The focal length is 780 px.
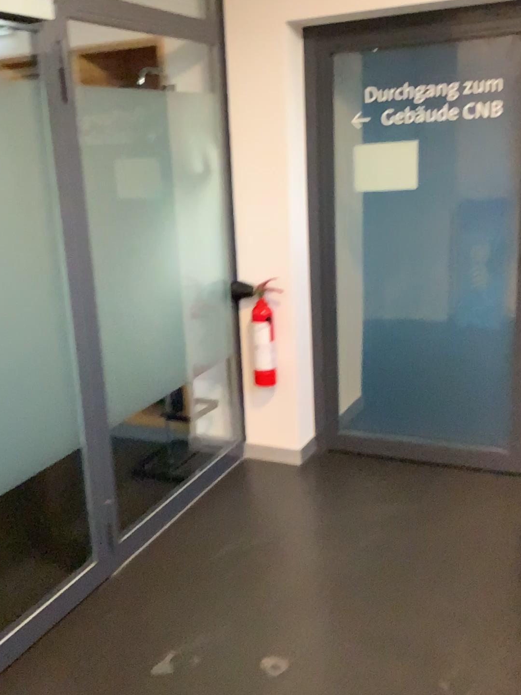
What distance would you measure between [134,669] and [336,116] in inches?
111

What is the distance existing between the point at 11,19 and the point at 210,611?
6.52 feet

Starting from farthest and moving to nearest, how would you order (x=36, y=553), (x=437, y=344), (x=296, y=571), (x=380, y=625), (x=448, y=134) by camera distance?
(x=437, y=344) → (x=448, y=134) → (x=36, y=553) → (x=296, y=571) → (x=380, y=625)

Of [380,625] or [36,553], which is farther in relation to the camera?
[36,553]

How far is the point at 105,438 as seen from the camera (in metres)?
2.86

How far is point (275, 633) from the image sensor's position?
8.33 ft

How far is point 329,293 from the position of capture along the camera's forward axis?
3.85m

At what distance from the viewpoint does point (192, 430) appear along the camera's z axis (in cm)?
409

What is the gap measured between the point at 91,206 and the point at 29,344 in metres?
0.54

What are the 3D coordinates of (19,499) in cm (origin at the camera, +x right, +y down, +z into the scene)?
(-114, 71, 363)

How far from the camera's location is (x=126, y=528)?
320cm

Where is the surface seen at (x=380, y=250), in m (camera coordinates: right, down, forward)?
(0.56, -0.46, 3.68)

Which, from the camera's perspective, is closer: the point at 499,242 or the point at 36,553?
the point at 36,553

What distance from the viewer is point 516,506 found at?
10.8ft

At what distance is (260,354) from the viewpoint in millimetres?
3789

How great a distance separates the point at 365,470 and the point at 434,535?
0.70m

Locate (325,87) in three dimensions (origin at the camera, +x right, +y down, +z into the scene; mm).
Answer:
(332, -1321, 3952)

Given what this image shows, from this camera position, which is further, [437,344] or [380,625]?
[437,344]

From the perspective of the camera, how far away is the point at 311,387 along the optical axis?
150 inches

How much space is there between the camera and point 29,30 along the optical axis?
2361 mm

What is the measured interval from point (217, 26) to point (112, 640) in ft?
8.47

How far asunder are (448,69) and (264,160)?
34.5 inches

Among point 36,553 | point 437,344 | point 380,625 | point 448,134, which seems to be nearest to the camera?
point 380,625
